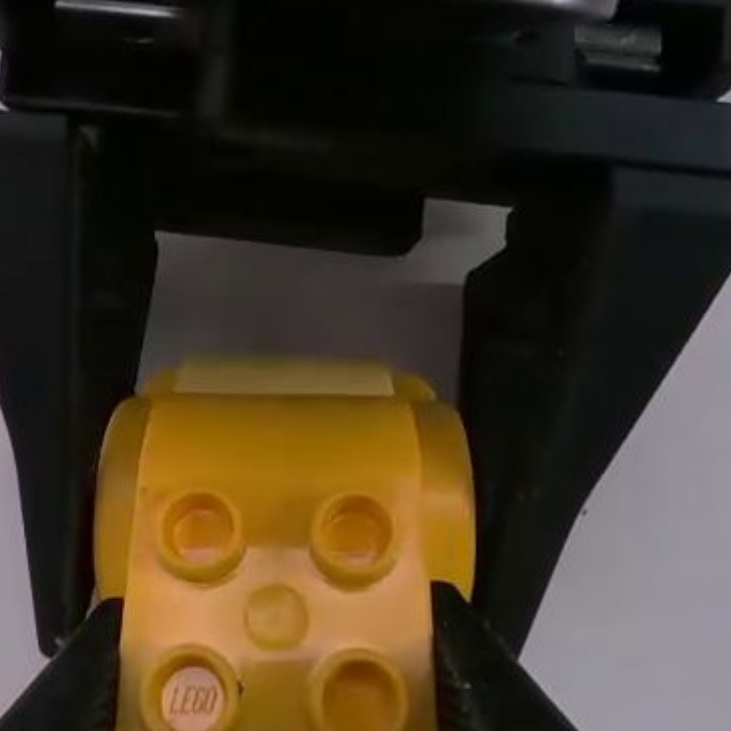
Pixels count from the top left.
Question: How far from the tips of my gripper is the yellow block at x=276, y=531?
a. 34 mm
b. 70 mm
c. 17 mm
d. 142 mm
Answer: c. 17 mm

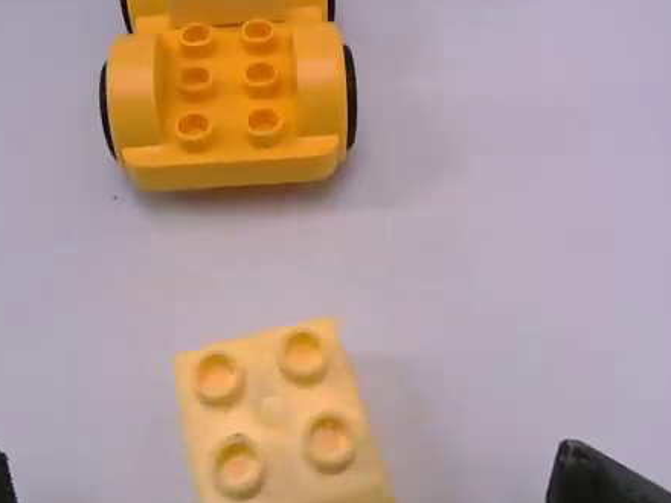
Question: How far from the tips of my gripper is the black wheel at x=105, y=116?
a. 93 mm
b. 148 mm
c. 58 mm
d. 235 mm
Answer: a. 93 mm

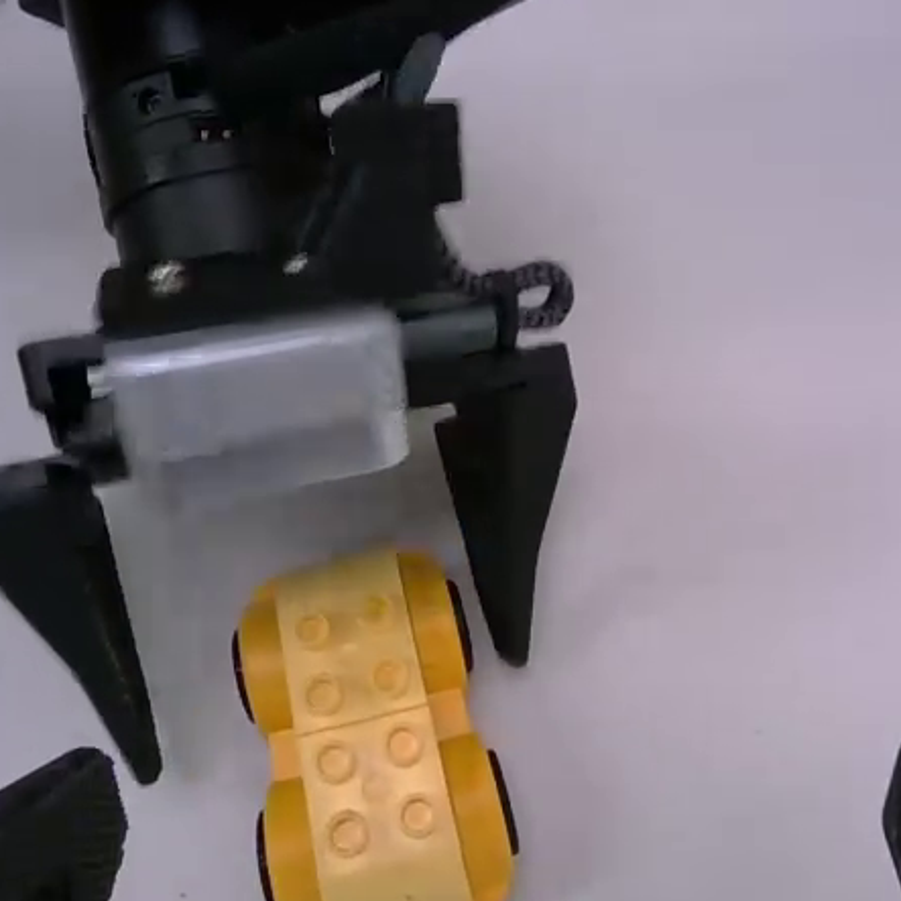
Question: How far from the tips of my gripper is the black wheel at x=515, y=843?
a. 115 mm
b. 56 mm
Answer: a. 115 mm

